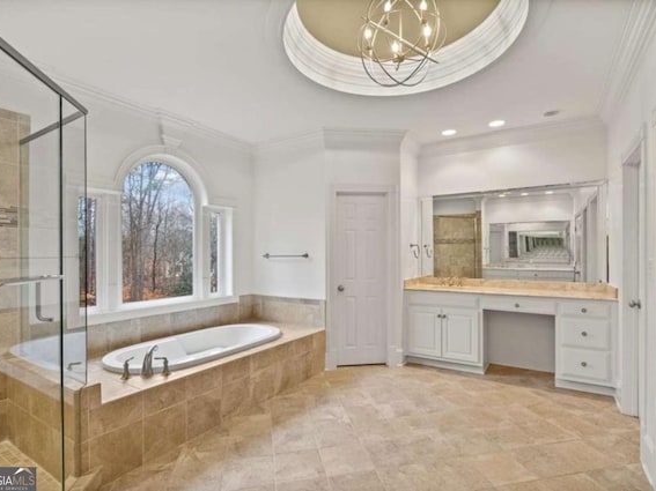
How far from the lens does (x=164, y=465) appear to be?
210 centimetres

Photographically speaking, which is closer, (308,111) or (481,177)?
(308,111)

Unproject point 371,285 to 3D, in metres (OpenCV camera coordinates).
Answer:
(0.49, 0.45, 3.83)

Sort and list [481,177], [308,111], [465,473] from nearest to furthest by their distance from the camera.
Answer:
[465,473], [308,111], [481,177]

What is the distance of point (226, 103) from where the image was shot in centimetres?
307

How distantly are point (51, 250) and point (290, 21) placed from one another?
2.16 metres

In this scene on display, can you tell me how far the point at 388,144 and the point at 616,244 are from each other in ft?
7.46

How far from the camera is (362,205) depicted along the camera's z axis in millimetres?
3825

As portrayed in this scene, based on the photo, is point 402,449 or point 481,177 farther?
point 481,177

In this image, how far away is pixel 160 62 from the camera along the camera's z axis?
241 centimetres

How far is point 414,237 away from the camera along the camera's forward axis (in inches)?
162

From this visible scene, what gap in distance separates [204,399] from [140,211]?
1.86 metres

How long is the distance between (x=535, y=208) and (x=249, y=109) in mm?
3079

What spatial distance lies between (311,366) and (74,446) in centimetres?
201

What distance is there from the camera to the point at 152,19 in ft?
6.43

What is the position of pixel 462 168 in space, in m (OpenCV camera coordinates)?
(1.56, -0.90, 3.97)

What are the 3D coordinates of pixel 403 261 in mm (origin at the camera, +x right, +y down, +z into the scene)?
(841, 181, 3836)

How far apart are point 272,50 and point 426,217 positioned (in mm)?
2644

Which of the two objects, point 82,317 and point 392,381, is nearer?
point 82,317

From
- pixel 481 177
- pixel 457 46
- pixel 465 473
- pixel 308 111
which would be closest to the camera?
pixel 465 473

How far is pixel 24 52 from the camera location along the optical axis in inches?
89.3

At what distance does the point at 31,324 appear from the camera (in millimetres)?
2324

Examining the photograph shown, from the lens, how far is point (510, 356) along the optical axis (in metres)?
3.74
